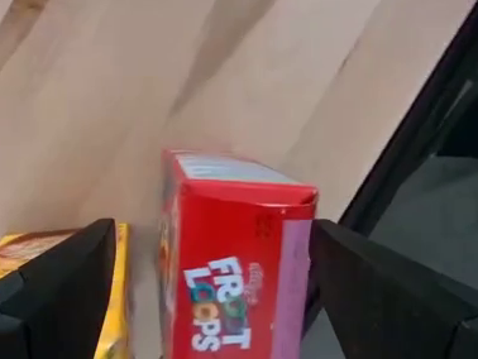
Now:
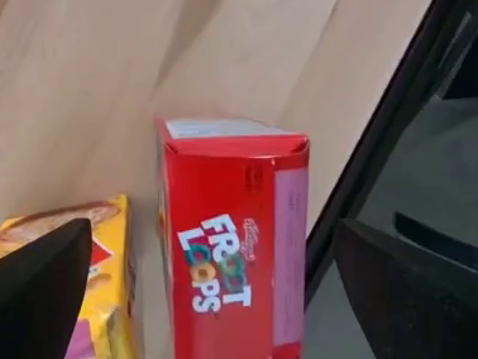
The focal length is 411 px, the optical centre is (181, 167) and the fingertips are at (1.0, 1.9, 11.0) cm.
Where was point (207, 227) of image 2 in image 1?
[213, 268]
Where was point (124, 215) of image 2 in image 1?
[125, 243]
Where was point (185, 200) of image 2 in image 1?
[194, 239]
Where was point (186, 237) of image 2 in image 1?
[192, 275]
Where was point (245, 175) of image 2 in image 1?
[255, 221]
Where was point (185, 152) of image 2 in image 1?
[198, 192]
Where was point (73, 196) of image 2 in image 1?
[75, 219]
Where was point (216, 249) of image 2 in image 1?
[221, 290]
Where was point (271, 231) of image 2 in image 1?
[275, 278]
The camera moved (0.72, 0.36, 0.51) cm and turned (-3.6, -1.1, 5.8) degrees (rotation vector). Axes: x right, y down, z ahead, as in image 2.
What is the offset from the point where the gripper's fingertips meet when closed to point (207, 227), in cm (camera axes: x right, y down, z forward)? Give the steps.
In image 1: (213, 268)
Lens distortion: small
Corrected for the turn = (213, 268) rotated by (3.6, 1.1, -5.8) degrees = (229, 237)
Shift in x = 229 - 207 = 22 px
Pixels from centre = 229 - 181 = 48 px
Depth = (focal length × move right - pixels from centre × move ahead) / shift = (411 × 0.72 - 48 × 0.51) / 22 = (295.92 - 24.48) / 22 = 271.44 / 22 = 12.3 cm
Right of the camera = (x - centre x) × depth / focal length = (207 - 181) × 12.3 / 411 = 0.8 cm
Down from the camera = (y - centre y) × depth / focal length = (227 - 167) × 12.3 / 411 = 1.8 cm
Offset = (right, down, depth) - fingertips = (0.8, 1.8, 12.3) - (1.0, 1.9, 11.0) = (-0.2, -0.1, 1.3) cm
Is that point where the fingertips would close? maybe
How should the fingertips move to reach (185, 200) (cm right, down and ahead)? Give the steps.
In image 1: (194, 239)
Lens distortion: small
Corrected for the turn = (194, 239) rotated by (3.6, 1.1, -5.8) degrees = (208, 211)
Shift in x = 208 - 185 = 23 px
Pixels from centre = 208 - 181 = 27 px
Depth = (focal length × move right - pixels from centre × move ahead) / shift = (411 × 0.72 - 27 × 0.51) / 23 = (295.92 - 13.77) / 23 = 282.15 / 23 = 12.3 cm
Right of the camera = (x - centre x) × depth / focal length = (185 - 181) × 12.3 / 411 = 0.1 cm
Down from the camera = (y - centre y) × depth / focal length = (200 - 167) × 12.3 / 411 = 1.0 cm
Offset = (right, down, depth) - fingertips = (0.1, 1.0, 12.3) - (1.0, 1.9, 11.0) = (-0.9, -0.9, 1.3) cm
Is that point where the fingertips would close? no
